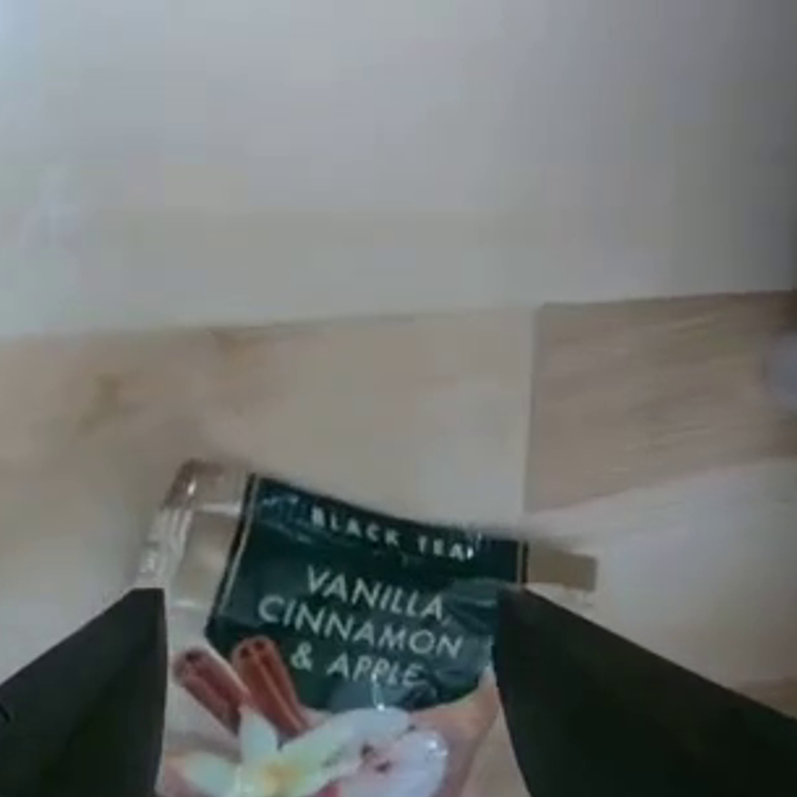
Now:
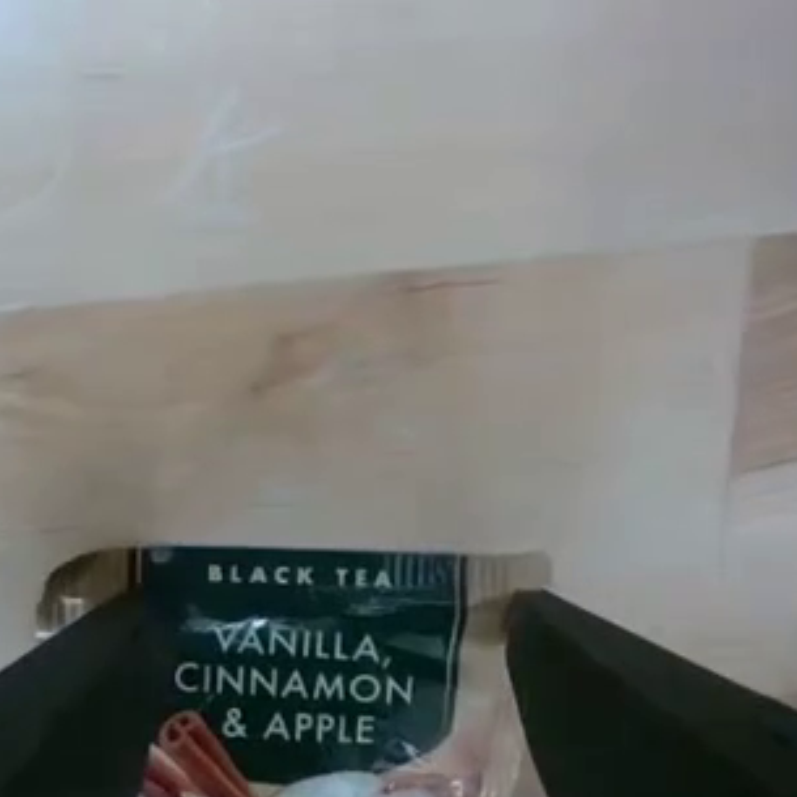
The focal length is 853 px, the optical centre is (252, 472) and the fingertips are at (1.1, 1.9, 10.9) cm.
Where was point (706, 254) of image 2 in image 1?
[497, 319]
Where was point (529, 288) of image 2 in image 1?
[338, 342]
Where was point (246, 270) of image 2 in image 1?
[76, 319]
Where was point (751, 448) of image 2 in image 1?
[543, 489]
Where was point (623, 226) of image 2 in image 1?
[424, 292]
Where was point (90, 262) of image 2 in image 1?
out of view
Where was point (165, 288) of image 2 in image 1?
[2, 332]
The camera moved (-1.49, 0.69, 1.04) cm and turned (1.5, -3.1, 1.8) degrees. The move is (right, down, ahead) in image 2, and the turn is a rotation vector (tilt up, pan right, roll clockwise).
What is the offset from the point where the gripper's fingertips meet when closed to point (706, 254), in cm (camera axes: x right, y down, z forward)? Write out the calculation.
In image 1: (497, 319)
Lens distortion: small
With the camera's turn undone = (497, 319) rotated by (-1.5, 3.1, -1.8) degrees = (542, 331)
Shift in x = 542 - 706 = -164 px
Pixels from centre = 542 - 252 = 290 px
Depth = (focal length * move right - pixels from centre * move ahead) / shift = (853 * (-1.49) - 290 * 1.04) / (-164) = (-1270.97 - 301.6) / (-164) = -1572.57 / (-164) = 9.6 cm
Right of the camera = (x - centre x) * depth / focal length = (706 - 252) * 9.6 / 853 = 5.1 cm
Down from the camera = (y - centre y) * depth / focal length = (254 - 472) * 9.6 / 853 = -2.5 cm
Offset = (right, down, depth) - fingertips = (5.1, -2.5, 9.6) - (1.1, 1.9, 10.9) = (4.0, -4.4, -1.3) cm
Would closing now pinch that exact spot? no
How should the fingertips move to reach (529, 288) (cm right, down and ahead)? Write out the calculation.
In image 1: (338, 342)
Lens distortion: small
With the camera's turn undone = (338, 342) rotated by (-1.5, 3.1, -1.8) degrees = (381, 361)
Shift in x = 381 - 529 = -148 px
Pixels from centre = 381 - 252 = 129 px
Depth = (focal length * move right - pixels from centre * move ahead) / shift = (853 * (-1.49) - 129 * 1.04) / (-148) = (-1270.97 - 134.16) / (-148) = -1405.13 / (-148) = 9.5 cm
Right of the camera = (x - centre x) * depth / focal length = (529 - 252) * 9.5 / 853 = 3.1 cm
Down from the camera = (y - centre y) * depth / focal length = (288 - 472) * 9.5 / 853 = -2.0 cm
Offset = (right, down, depth) - fingertips = (3.1, -2.0, 9.5) - (1.1, 1.9, 10.9) = (2.0, -3.9, -1.4) cm
Would closing now pinch that exact spot? no
